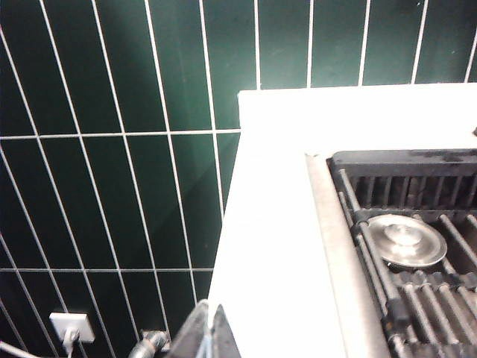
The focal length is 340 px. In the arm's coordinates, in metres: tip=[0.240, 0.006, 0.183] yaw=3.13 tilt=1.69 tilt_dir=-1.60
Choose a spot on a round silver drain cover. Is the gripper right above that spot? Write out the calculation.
Round silver drain cover: pixel (406, 239)
Going straight down, the gripper lands: below the image
Error right in the image ≈ 0.171 m
Error up in the image ≈ 0.236 m
Image right, in the arm's axes = (cos(yaw), sin(yaw)) = (cos(3.13), sin(3.13)) = (-1.000, 0.012)
Image up, in the arm's axes = (-sin(yaw), cos(yaw)) = (-0.012, -1.000)
Move = error right × image right + error up × image up = 0.171 × (-1.000, 0.012) + 0.236 × (-0.012, -1.000) = (-0.174, -0.234) m
Target = tip + move = (0.240, 0.006) + (-0.174, -0.234) = (0.066, -0.228) m
Length of the move = √((-0.174)² + (-0.234)²) = 0.292 m
Lined up (within 0.02 m)? 0.292 ≥ 0.02, so no
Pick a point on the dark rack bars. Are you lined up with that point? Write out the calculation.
Dark rack bars: pixel (417, 299)
Going straight down, the gripper lands: below the image
Error right in the image ≈ 0.157 m
Error up in the image ≈ 0.174 m
Image right, in the arm's axes = (cos(yaw), sin(yaw)) = (cos(3.13), sin(3.13)) = (-1.000, 0.012)
Image up, in the arm's axes = (-sin(yaw), cos(yaw)) = (-0.012, -1.000)
Move = error right × image right + error up × image up = 0.157 × (-1.000, 0.012) + 0.174 × (-0.012, -1.000) = (-0.159, -0.172) m
Target = tip + move = (0.240, 0.006) + (-0.159, -0.172) = (0.081, -0.166) m
Length of the move = √((-0.159)² + (-0.172)²) = 0.234 m
Lined up (within 0.02 m)? 0.234 ≥ 0.02, so no
